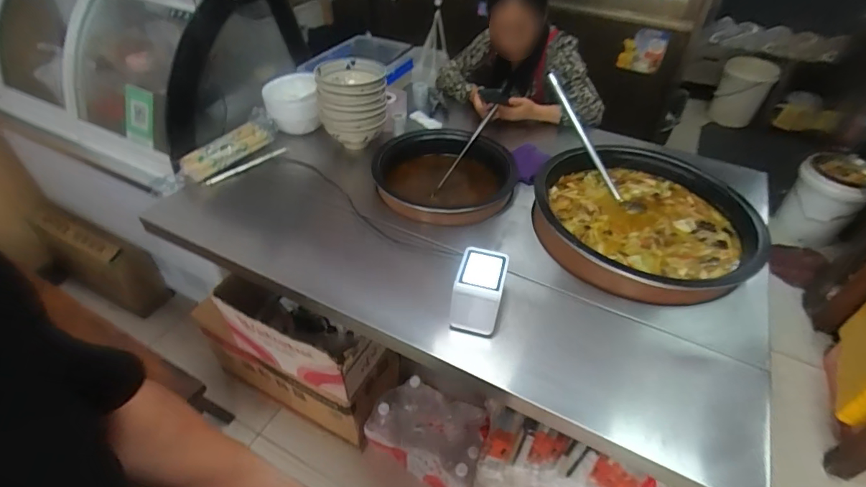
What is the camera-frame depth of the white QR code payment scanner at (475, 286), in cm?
85.6
